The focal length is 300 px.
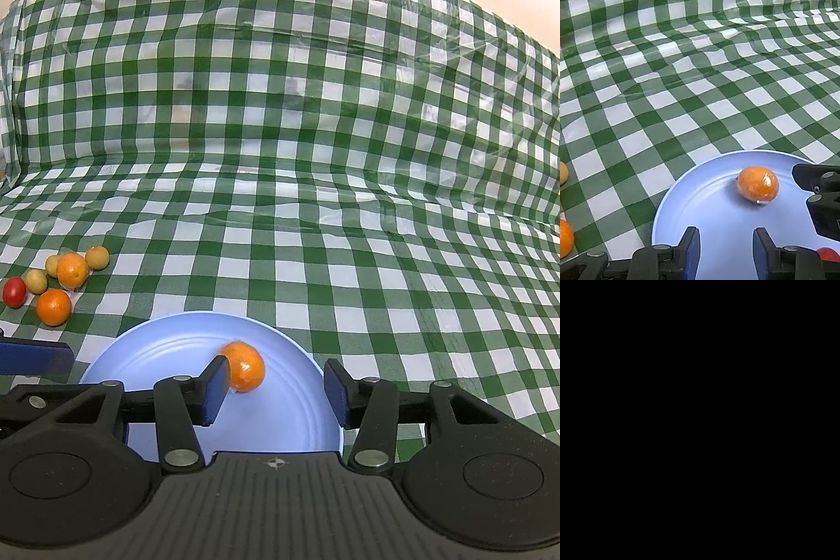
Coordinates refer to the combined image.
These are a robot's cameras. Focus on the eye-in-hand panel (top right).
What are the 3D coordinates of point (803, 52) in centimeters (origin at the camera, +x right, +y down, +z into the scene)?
(18.9, -16.6, 52.5)

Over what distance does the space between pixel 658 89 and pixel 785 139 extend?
188 mm

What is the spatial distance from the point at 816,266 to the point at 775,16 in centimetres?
65.4

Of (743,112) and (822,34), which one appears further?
(822,34)

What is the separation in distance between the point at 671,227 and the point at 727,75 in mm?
268

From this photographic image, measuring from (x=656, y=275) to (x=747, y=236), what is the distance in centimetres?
19.8

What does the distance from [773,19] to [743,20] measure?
7.5 cm

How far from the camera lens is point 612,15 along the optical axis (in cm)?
49.5

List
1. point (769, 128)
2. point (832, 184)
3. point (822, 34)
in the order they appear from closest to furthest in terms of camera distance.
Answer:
1. point (832, 184)
2. point (769, 128)
3. point (822, 34)

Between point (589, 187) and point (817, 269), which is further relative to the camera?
point (589, 187)

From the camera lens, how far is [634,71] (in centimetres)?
45.4

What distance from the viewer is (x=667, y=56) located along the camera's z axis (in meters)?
0.477

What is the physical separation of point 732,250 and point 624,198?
0.122m

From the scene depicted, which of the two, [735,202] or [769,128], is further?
[769,128]

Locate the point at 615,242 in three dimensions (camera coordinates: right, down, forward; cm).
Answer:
(-8.0, 9.4, 26.4)

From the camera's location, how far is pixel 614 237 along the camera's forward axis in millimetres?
268

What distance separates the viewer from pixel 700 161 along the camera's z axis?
332 mm

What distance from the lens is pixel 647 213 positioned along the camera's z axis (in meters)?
0.288

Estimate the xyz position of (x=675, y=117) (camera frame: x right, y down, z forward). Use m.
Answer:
(-0.030, -0.028, 0.380)

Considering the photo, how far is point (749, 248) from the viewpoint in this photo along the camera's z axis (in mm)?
257

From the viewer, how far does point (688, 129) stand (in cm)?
36.6

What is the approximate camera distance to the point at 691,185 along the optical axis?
0.952ft

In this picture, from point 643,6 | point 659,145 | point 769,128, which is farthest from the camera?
point 643,6
